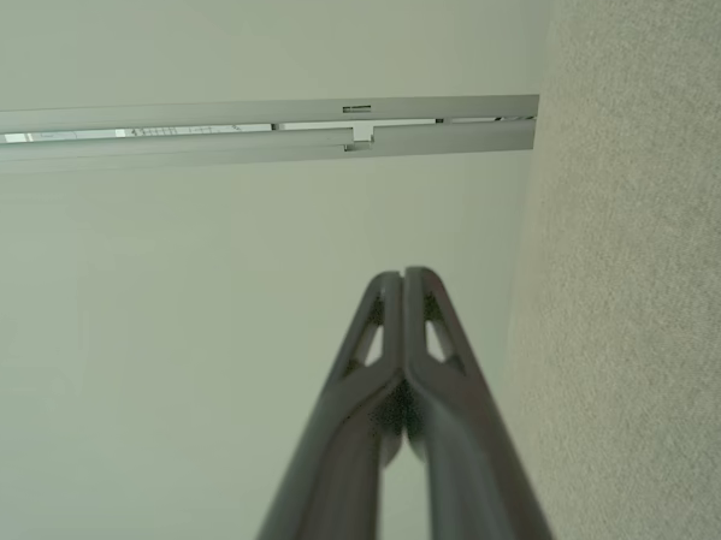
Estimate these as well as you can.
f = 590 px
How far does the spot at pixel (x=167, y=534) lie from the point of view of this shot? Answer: Approximately 44.2 in.
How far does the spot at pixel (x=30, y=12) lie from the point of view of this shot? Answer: Approximately 25.4 in.
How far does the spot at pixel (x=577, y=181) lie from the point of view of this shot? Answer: Approximately 12.3 in.
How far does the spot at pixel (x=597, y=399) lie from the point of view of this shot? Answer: Approximately 11.7 in.
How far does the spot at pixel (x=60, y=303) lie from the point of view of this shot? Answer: Approximately 32.8 in.
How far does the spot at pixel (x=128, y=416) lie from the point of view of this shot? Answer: Approximately 37.6 in.
